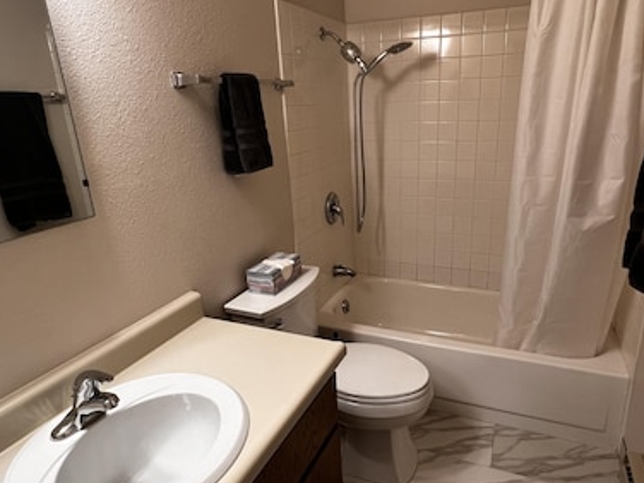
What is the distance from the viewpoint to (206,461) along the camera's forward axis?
0.84 m

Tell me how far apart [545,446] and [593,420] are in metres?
0.22

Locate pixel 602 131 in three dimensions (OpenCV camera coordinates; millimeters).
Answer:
(1018, -400, 1551)

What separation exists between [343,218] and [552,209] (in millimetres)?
1150

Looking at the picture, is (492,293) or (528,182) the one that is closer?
(528,182)

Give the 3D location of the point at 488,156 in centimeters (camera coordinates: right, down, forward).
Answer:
(89, -45, 231)

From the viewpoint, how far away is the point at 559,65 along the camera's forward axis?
1579mm

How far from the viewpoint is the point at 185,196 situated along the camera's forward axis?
1402 millimetres

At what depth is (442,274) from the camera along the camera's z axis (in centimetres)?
261

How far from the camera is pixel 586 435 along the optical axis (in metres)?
1.80

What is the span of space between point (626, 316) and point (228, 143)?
1779mm

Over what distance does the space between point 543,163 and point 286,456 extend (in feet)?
4.59

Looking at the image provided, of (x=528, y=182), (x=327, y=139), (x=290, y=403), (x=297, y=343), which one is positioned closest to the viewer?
(x=290, y=403)

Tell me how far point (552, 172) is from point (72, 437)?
171 centimetres

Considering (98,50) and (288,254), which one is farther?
(288,254)

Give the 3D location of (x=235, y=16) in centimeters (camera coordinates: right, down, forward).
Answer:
(-29, -79, 158)

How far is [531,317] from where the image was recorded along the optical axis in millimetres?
1885

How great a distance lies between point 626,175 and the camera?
1530 millimetres

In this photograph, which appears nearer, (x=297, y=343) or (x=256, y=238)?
(x=297, y=343)

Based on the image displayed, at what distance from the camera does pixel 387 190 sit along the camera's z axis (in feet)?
8.57

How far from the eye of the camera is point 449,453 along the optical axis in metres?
1.84

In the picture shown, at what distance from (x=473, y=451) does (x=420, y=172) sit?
1.44 m

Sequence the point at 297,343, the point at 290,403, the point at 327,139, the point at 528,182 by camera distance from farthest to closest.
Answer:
the point at 327,139 → the point at 528,182 → the point at 297,343 → the point at 290,403
